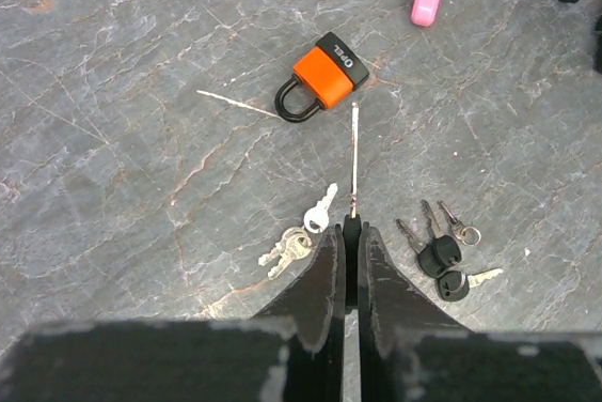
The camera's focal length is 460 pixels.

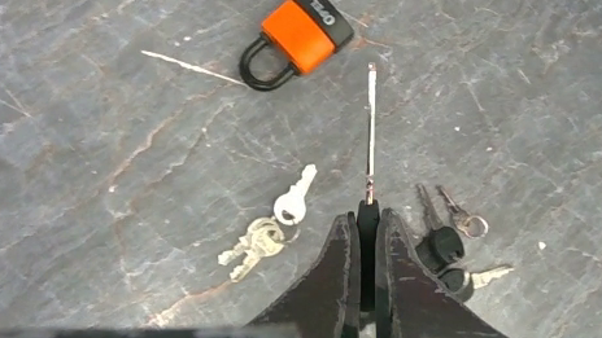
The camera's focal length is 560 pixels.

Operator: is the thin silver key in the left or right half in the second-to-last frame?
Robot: right
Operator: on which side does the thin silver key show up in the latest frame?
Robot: right
